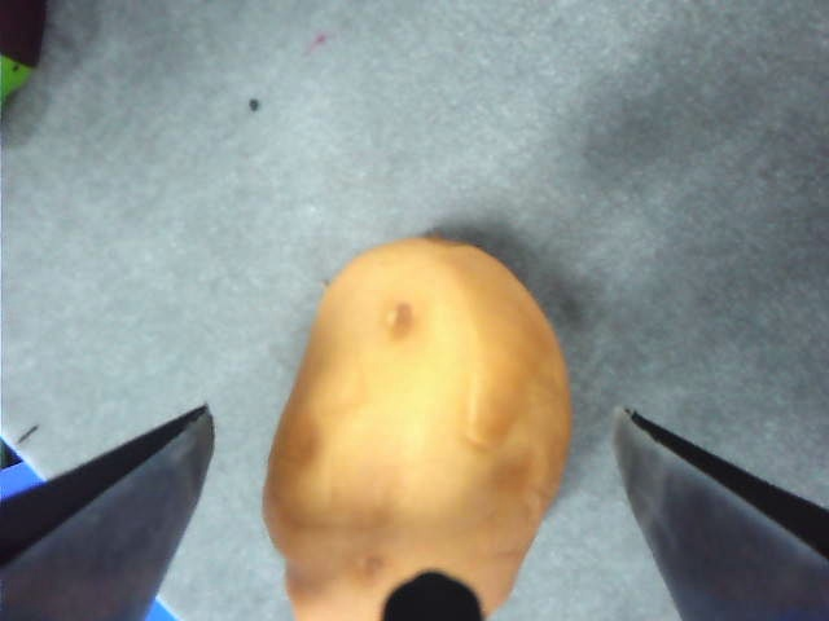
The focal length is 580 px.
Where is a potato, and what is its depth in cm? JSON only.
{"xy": [419, 453], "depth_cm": 10.5}
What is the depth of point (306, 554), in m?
0.114
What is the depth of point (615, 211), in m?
0.151
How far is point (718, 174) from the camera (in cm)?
14.8
